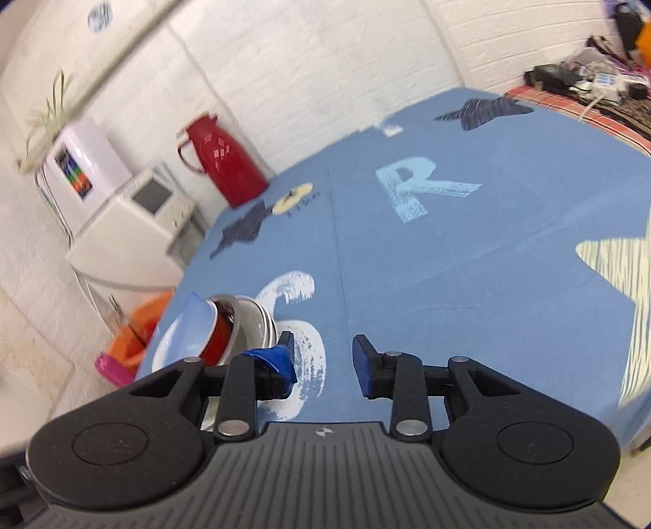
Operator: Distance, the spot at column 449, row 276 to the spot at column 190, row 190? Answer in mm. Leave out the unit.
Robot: 910
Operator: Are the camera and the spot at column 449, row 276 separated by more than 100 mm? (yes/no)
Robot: yes
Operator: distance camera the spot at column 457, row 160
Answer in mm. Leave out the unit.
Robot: 415
